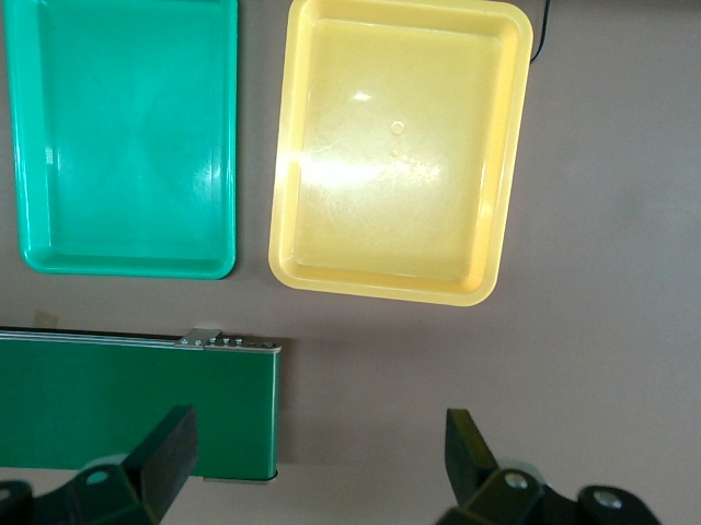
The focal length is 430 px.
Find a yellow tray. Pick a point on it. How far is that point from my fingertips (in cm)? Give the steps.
Where the fingertips would meet: at (325, 418), depth: about 16.4 cm
Yellow tray: at (394, 148), depth: about 49.6 cm
Forward = object depth - fingertip depth = 49.6 - 16.4 = 33.2 cm
Right of the fingertips: about 5.9 cm
Down from the fingertips: about -19.6 cm
Total distance = sqrt(forward^2 + right^2 + down^2) = sqrt(33.2^2 + 5.9^2 + (-19.6)^2) = 39.0 cm
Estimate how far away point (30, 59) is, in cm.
47.9
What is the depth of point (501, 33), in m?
0.47
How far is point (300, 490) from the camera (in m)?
0.56
